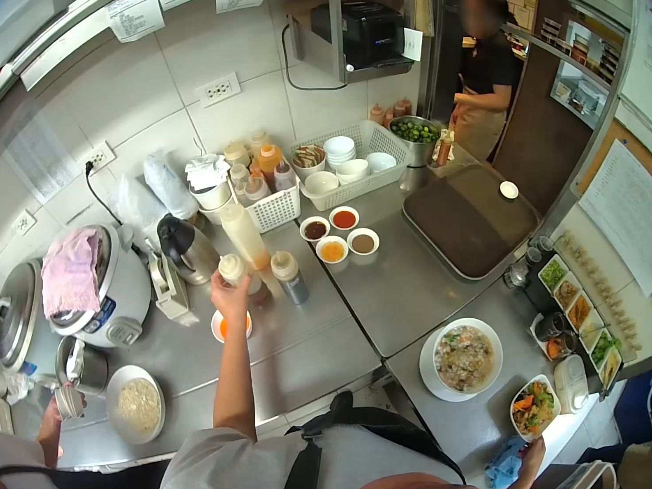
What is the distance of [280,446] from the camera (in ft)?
0.731

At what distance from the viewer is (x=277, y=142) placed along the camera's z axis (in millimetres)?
840

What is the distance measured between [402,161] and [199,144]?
0.653 metres

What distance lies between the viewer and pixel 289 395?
1.923 ft

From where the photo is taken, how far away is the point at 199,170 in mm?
709

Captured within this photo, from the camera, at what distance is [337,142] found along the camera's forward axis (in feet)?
2.862

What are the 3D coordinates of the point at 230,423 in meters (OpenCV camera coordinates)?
(-0.158, 0.295, 0.358)

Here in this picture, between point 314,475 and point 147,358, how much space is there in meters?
0.687

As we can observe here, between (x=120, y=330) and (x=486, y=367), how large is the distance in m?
0.920

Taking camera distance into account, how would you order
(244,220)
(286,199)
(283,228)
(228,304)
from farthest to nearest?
(283,228) → (286,199) → (244,220) → (228,304)

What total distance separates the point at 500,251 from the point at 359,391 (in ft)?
3.245

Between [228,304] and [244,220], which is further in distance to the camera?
[244,220]

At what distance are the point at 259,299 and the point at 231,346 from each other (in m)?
0.240

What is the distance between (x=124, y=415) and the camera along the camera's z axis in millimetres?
460

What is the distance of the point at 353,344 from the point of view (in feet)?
2.092

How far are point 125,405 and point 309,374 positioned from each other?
514 mm

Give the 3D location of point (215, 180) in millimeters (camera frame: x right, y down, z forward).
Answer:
(-320, -187, 729)

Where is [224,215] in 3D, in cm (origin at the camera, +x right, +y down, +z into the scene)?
(-23.5, -6.8, 59.8)

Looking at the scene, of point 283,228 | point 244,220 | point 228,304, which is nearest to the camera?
point 228,304

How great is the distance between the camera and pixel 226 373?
42.8 centimetres

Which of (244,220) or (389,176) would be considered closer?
(244,220)

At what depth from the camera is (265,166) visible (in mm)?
740
